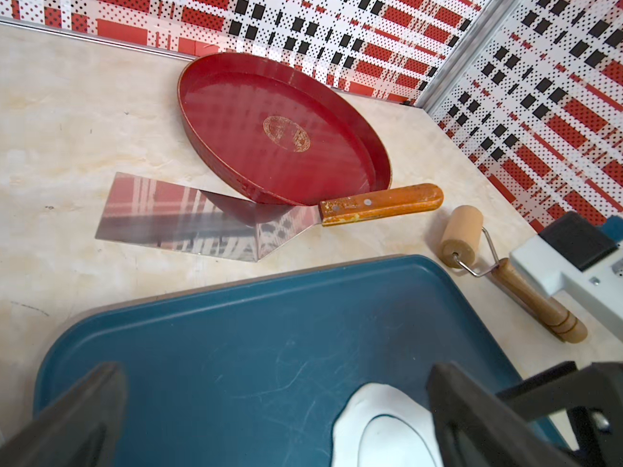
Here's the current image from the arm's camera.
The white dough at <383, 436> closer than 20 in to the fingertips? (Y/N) Y
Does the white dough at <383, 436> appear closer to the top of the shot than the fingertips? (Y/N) N.
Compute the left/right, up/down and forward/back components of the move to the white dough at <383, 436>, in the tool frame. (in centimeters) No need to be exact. Move the gripper 8 cm right, 15 cm down and 6 cm forward.
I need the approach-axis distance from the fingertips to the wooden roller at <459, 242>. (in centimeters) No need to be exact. Around 25 cm forward.
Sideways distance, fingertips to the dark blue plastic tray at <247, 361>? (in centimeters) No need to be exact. From here, 2 cm left.
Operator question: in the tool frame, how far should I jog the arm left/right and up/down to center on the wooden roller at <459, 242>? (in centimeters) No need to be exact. You'd move 22 cm right and 12 cm down.
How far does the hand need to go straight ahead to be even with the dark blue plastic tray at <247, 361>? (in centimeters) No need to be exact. About 9 cm.
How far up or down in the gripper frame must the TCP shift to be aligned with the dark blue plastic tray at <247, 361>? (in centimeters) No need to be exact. Go 11 cm down.
